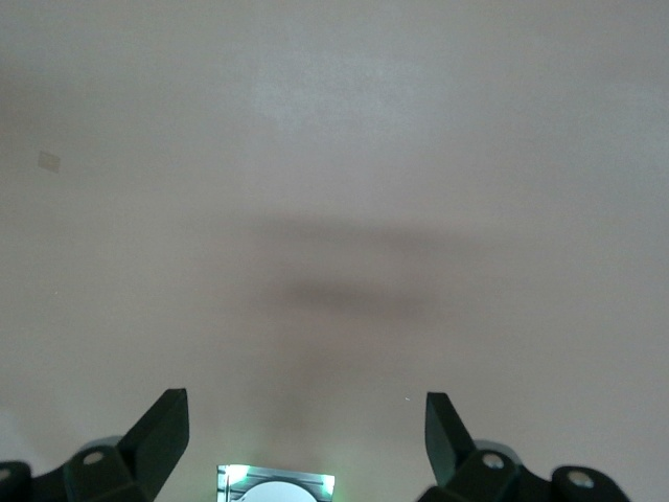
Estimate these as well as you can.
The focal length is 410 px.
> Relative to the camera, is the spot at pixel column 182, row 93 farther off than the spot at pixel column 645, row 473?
no
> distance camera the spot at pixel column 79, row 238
It's about 58.2 centimeters away.
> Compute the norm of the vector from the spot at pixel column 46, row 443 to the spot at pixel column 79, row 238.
About 37.3 centimeters.
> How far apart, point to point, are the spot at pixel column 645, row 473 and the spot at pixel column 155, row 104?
They're about 93.9 centimeters apart.
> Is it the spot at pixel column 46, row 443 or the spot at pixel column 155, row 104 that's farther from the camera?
The spot at pixel column 46, row 443, by depth.
